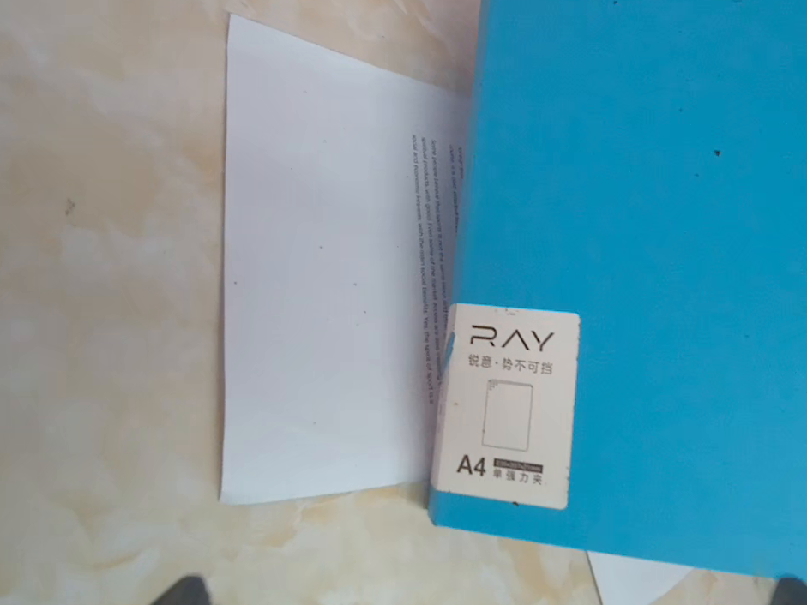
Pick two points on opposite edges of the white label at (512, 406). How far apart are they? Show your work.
Physical size ~ 6.0 cm
Edge pixels: (442, 399), (572, 412)
Apparent size = sqrt((572 - 442)**2 + (412 - 399)**2) = 131 px
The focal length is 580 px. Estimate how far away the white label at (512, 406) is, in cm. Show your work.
Depth = focal length * physical size / apparent size = 580 * 6.0 / 131 = 26.6 cm
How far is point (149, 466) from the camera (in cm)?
21.4
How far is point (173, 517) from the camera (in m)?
0.215
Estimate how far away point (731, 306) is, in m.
0.252
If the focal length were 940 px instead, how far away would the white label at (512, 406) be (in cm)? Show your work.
Depth = focal length * physical size / apparent size = 940 * 6.0 / 131 = 43.1 cm
